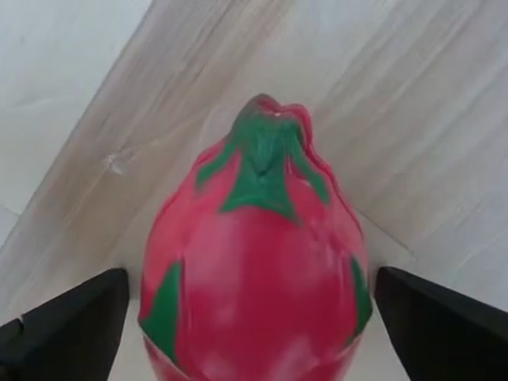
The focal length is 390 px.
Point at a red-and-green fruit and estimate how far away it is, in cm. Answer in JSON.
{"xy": [252, 265], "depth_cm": 6.1}
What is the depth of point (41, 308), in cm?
7.9
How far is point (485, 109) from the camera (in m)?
0.10
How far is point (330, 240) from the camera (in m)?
0.06
